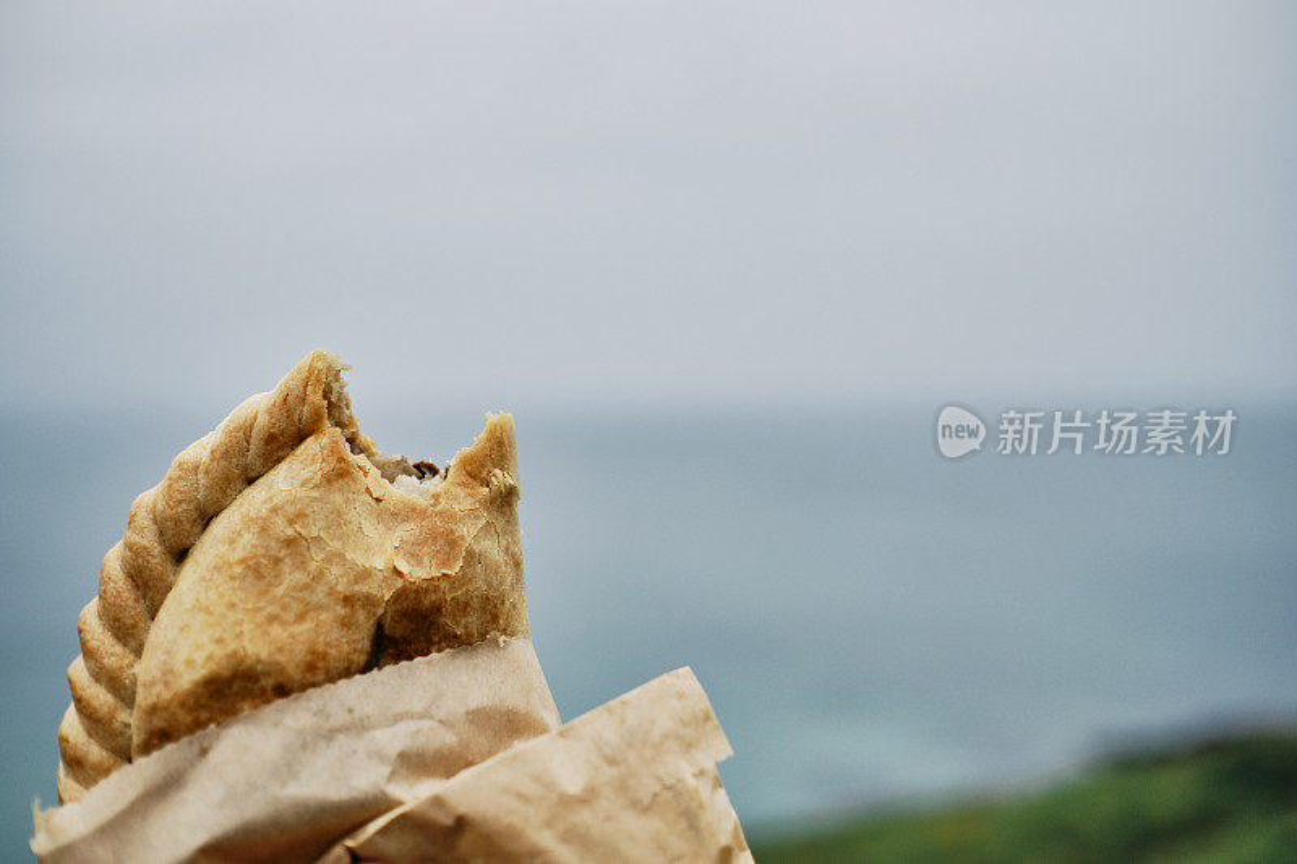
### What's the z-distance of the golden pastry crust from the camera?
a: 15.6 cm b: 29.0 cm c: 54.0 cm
b

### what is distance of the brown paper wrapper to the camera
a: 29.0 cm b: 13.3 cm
a

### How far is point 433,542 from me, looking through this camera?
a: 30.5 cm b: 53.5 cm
a

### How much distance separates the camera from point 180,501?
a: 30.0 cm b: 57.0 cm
a

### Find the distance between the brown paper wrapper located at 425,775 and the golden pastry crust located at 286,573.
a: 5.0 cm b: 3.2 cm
a

